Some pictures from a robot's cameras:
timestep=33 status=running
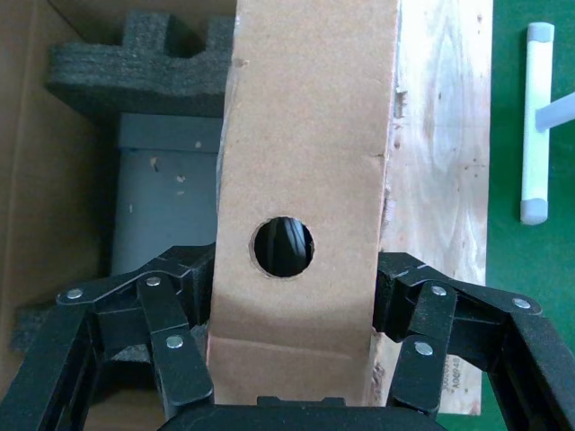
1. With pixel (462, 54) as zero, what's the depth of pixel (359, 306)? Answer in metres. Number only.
-0.338
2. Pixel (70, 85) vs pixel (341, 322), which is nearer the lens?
pixel (341, 322)
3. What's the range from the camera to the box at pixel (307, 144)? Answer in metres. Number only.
0.122
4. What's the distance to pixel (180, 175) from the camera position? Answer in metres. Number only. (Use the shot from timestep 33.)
0.461
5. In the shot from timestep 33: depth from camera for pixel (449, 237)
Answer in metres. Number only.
0.456
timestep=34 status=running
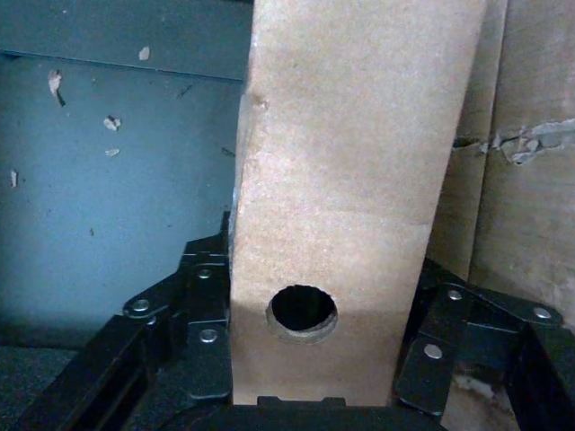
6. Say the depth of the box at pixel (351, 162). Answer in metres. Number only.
0.098
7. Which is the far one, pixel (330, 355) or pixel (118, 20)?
pixel (118, 20)
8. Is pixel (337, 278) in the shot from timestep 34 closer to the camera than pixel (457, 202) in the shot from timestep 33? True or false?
True
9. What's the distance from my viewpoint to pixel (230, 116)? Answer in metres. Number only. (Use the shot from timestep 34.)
0.233
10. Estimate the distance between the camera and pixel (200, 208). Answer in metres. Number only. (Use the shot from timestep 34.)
0.243
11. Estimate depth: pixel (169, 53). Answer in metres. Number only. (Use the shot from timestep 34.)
0.218
